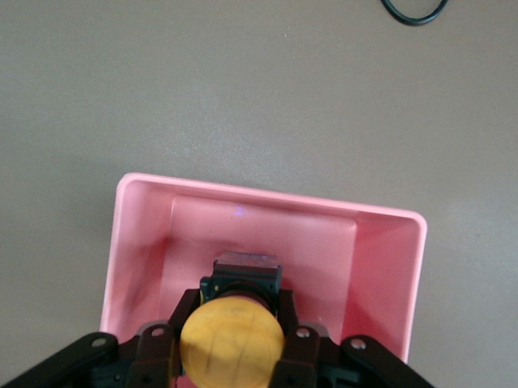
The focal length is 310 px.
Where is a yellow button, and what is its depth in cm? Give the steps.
Pixel: (231, 339)
Opposite edges: (180, 342), (283, 342)
Size in pixels = 283 − 180 = 103 px
Physical size ≈ 3.7 cm
Depth = focal length × physical size ÷ size in pixels = 310 × 3.7 ÷ 103 = 11.1 cm
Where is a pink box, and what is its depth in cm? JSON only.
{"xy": [350, 256], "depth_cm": 21.5}
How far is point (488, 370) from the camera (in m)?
0.222
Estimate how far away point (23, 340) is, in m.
0.208
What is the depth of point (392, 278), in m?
0.167
